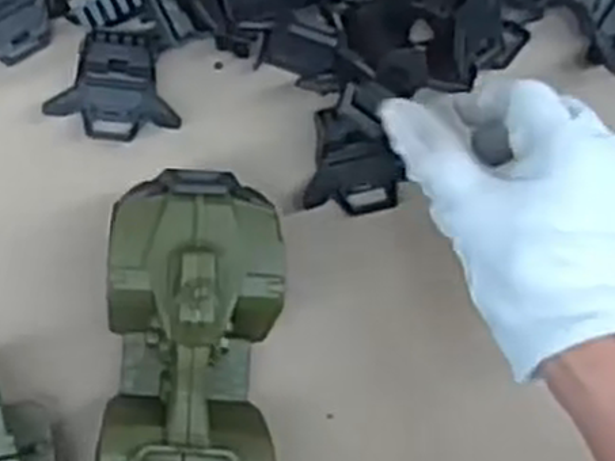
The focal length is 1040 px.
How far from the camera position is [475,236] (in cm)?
45.4

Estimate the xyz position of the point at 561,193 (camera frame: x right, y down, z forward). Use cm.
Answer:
(9.7, -1.5, 43.3)

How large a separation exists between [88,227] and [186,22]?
0.376ft

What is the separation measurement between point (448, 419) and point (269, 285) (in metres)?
0.135

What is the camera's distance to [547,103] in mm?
462

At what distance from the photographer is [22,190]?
20.43 inches

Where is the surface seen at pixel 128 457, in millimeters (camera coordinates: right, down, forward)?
(-78, 99, 452)

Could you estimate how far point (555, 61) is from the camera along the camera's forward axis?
0.581 m

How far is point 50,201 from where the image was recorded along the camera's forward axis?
20.53 inches

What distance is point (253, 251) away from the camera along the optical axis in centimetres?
47.2

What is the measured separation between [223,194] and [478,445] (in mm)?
187

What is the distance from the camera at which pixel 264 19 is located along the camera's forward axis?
519 millimetres

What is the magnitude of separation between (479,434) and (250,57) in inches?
8.71

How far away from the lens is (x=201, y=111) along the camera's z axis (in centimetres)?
53.5

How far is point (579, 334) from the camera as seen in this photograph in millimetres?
428

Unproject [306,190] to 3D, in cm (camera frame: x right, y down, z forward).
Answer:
(-0.2, -2.0, 53.8)

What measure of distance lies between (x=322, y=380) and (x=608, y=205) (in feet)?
0.570

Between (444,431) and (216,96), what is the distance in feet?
0.667
